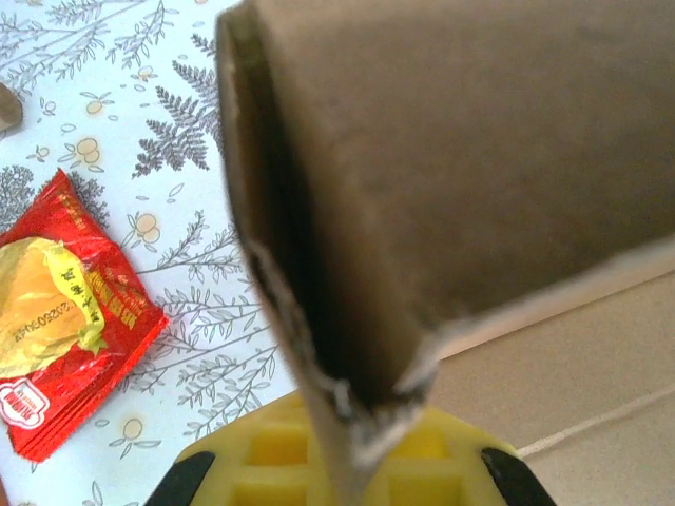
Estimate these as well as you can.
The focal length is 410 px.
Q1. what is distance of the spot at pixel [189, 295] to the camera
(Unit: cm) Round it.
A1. 19 cm

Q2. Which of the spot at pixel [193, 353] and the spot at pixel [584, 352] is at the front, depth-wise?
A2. The spot at pixel [584, 352]

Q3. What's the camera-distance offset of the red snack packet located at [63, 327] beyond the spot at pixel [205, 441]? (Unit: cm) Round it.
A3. 11 cm

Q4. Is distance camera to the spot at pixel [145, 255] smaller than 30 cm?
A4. Yes

